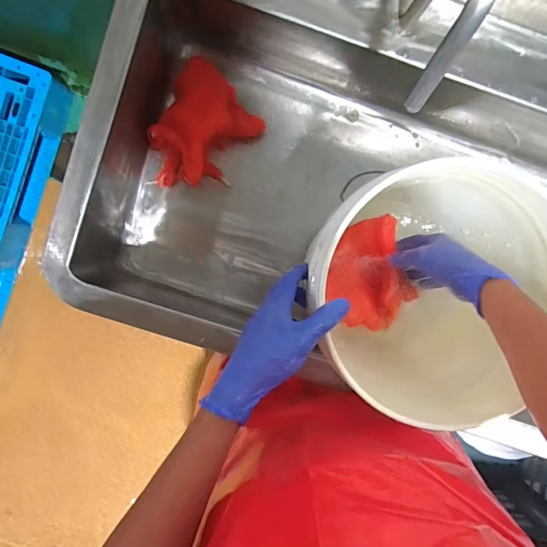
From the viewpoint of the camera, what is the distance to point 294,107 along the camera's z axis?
2.395 feet

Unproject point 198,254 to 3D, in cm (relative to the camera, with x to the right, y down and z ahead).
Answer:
(-13.9, -3.5, 76.1)

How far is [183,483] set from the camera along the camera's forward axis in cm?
35.5

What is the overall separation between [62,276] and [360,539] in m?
0.50

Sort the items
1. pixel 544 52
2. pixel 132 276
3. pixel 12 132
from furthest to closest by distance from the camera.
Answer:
pixel 12 132
pixel 132 276
pixel 544 52

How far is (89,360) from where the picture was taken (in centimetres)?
147.9

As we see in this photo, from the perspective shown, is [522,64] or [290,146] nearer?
[522,64]

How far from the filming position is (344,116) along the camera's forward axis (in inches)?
29.58

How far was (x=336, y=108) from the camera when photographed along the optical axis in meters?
0.75

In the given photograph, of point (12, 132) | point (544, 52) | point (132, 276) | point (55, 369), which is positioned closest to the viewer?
point (544, 52)

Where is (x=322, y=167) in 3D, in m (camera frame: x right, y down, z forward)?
(0.091, -0.195, 0.757)

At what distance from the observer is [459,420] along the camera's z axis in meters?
0.46

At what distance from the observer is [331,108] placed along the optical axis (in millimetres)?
754

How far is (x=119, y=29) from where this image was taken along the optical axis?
21.10 inches

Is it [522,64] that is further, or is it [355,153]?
[355,153]

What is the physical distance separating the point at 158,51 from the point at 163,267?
35.3 centimetres

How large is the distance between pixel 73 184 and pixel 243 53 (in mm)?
384

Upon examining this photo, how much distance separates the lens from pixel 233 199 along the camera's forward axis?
74.5cm

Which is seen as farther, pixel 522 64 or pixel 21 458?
pixel 21 458

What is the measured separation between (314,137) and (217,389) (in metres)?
0.52

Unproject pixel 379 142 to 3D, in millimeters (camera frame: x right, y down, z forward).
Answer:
(194, -240, 752)

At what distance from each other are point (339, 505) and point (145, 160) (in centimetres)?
62.7

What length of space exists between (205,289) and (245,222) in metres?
0.14
